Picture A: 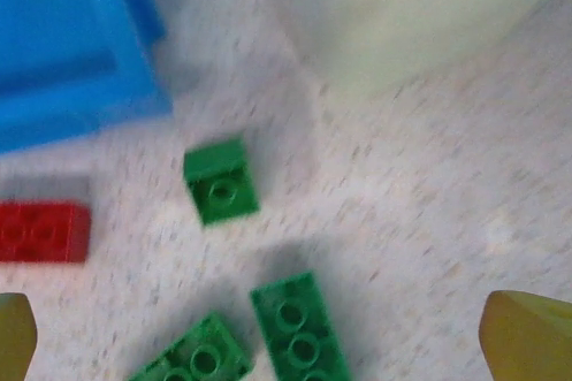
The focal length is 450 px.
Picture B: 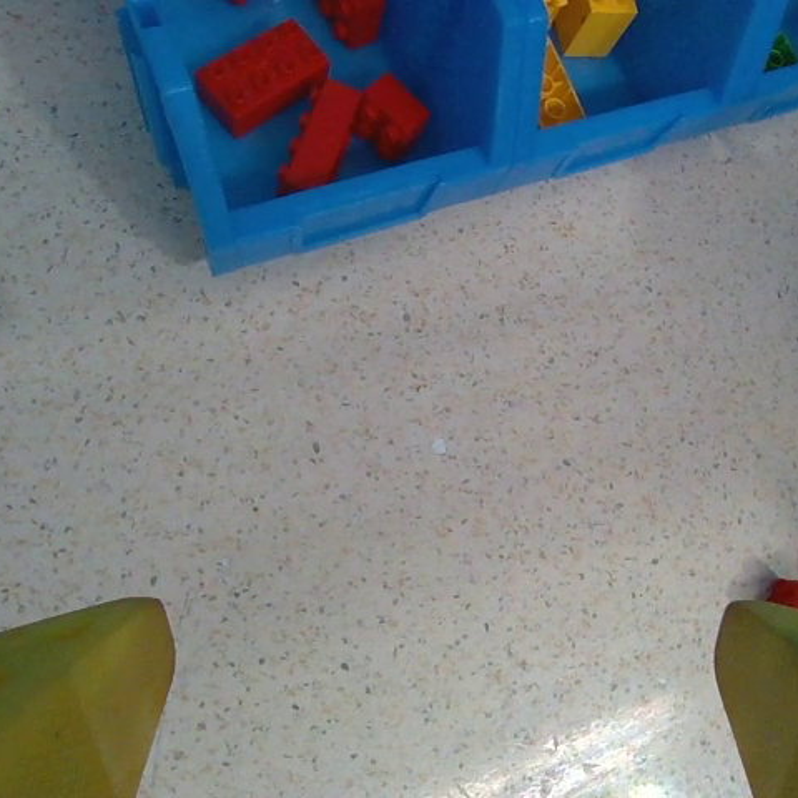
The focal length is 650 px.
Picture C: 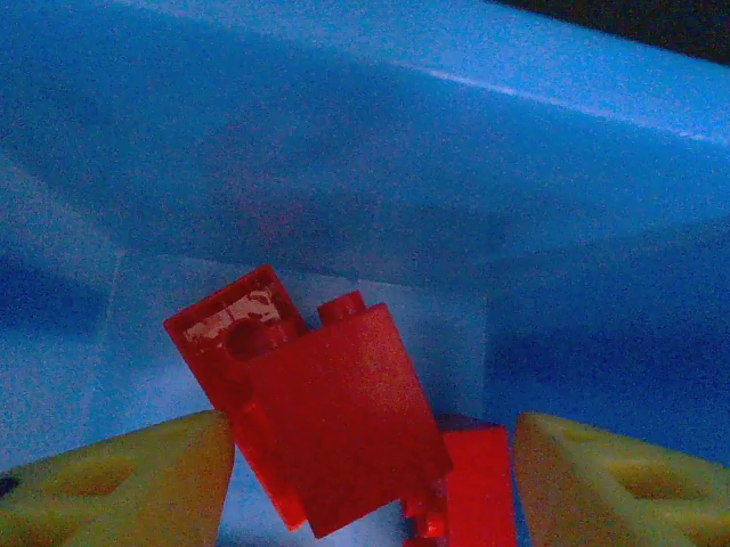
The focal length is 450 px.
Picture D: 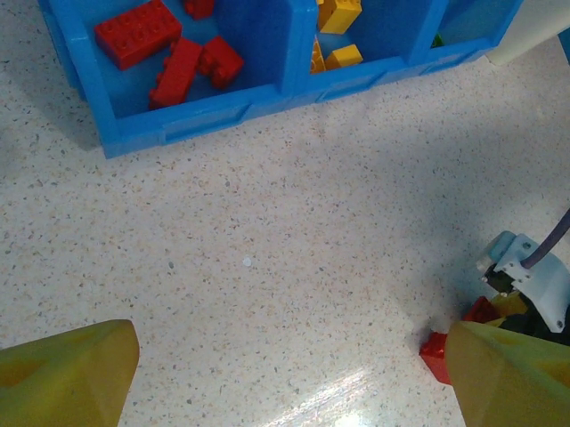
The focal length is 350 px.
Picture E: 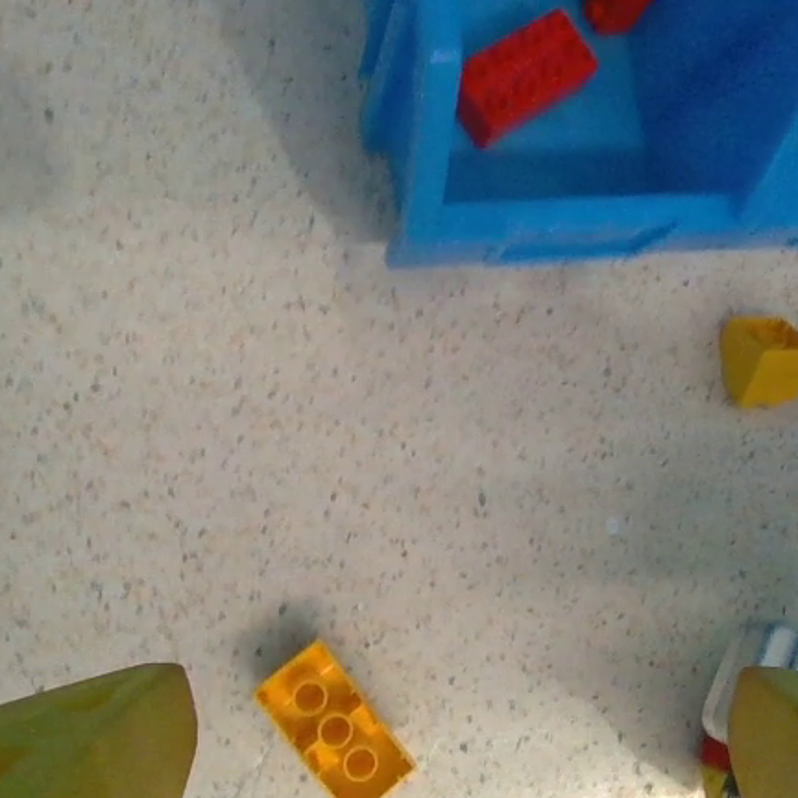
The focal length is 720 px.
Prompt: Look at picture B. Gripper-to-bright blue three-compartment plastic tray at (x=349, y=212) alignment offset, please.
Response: 4.5 cm to the left; 1.2 cm up

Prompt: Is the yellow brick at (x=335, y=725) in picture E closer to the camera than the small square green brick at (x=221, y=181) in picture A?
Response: No

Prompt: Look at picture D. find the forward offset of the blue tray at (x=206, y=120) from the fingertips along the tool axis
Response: 20.6 cm

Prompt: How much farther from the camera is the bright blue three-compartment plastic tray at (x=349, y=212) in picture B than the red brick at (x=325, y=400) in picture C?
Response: 21.5 cm

